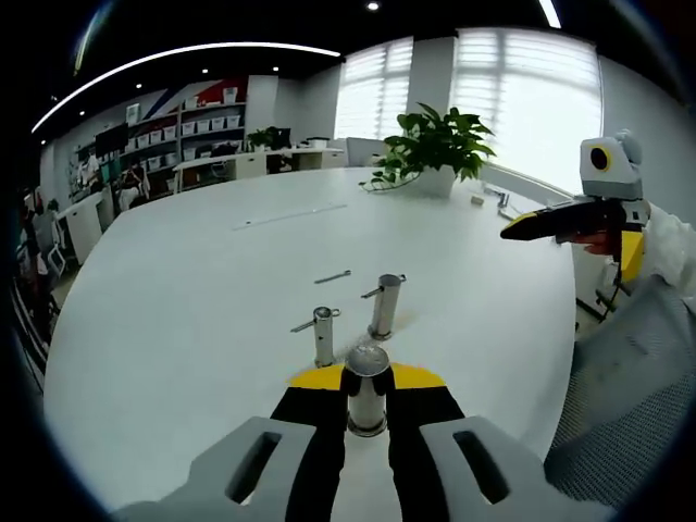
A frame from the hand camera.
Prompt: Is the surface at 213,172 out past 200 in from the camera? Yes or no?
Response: no

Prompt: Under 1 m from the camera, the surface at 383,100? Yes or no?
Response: no

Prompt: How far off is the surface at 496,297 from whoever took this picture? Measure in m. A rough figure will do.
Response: 0.29 m

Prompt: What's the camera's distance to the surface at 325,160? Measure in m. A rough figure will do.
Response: 2.93 m

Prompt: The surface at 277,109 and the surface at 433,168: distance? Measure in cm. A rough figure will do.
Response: 508 cm

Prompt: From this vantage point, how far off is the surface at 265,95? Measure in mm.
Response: 3650 mm

